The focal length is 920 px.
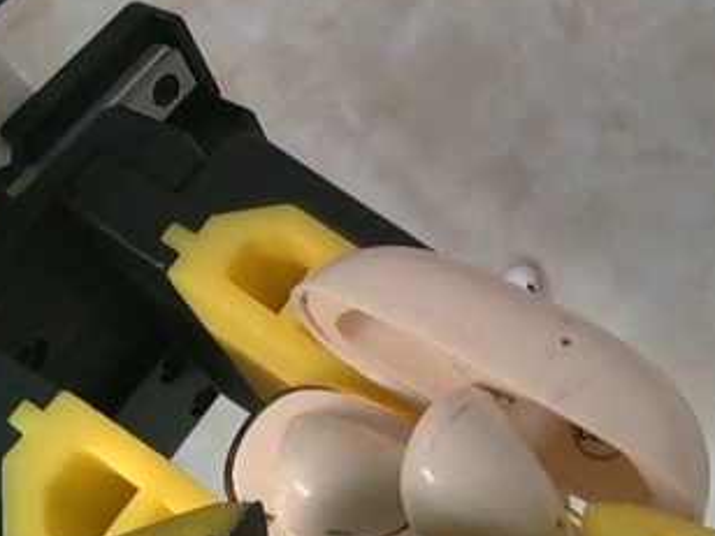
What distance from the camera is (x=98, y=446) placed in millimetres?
120

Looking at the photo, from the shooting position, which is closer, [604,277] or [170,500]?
[170,500]

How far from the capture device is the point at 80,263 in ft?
0.484

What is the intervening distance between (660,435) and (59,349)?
3.76 inches

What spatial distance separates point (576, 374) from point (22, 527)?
0.070 m

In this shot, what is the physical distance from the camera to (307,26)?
0.497 metres

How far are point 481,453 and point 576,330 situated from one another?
0.73 inches

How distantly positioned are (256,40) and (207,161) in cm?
38.5

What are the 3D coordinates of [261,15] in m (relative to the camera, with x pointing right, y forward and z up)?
(-0.054, 0.512, 0.143)

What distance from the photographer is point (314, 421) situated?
4.52 inches

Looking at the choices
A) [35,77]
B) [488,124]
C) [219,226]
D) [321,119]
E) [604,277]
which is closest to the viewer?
[219,226]

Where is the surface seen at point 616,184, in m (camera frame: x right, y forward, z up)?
(0.116, 0.400, 0.037)

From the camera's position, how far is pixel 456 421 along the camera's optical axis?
101 millimetres

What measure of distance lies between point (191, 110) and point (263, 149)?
3.0cm

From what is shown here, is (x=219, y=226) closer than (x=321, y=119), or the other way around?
(x=219, y=226)

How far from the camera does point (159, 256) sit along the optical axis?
13.2cm

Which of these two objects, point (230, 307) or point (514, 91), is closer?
point (230, 307)

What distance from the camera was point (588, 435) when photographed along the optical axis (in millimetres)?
104

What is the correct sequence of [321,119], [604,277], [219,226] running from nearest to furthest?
[219,226]
[604,277]
[321,119]

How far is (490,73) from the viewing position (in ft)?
1.456

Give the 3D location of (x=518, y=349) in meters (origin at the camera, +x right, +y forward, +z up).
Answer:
(0.018, 0.103, -0.009)

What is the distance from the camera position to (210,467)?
0.429 meters

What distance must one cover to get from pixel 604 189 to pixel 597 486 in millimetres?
312
